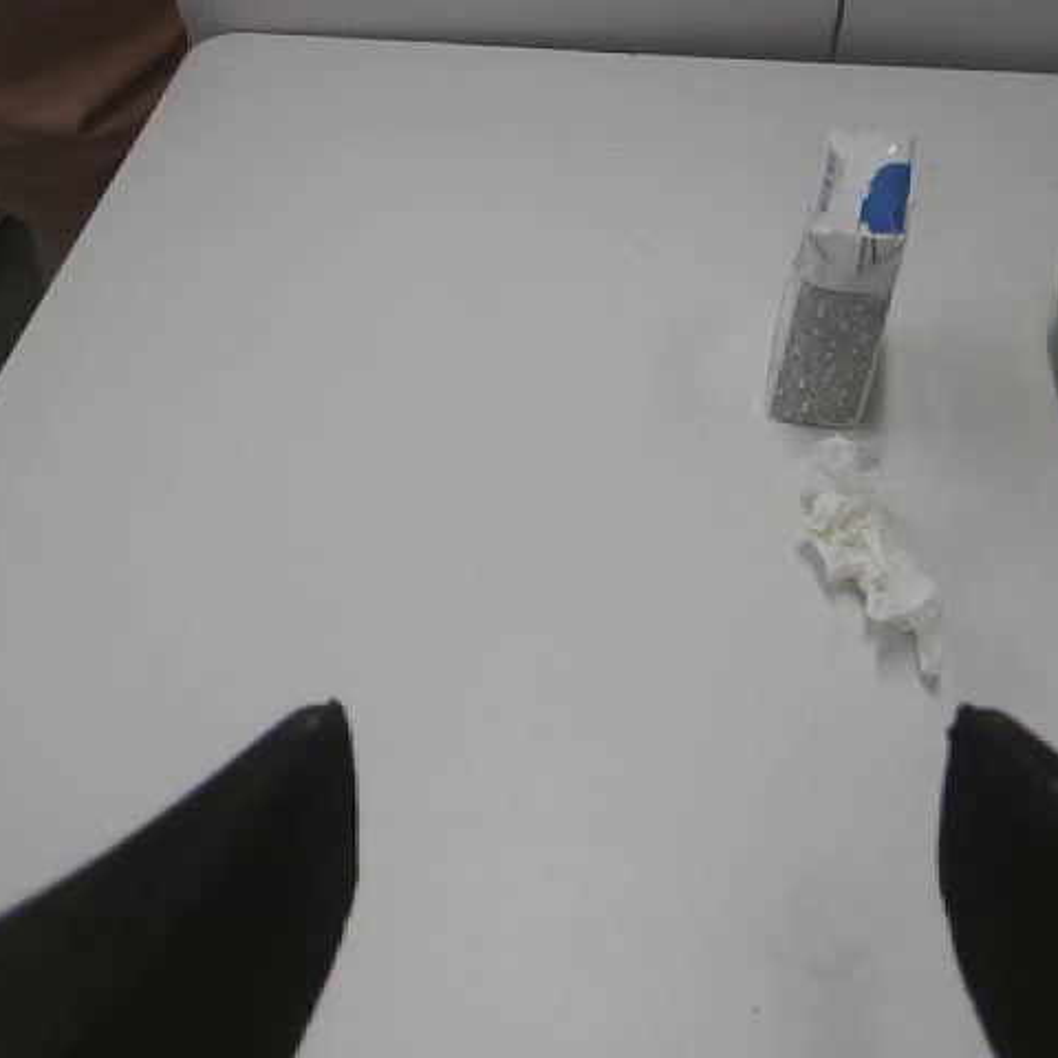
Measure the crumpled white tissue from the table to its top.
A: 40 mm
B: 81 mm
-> A
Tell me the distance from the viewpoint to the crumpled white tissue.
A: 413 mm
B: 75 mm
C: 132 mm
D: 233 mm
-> A
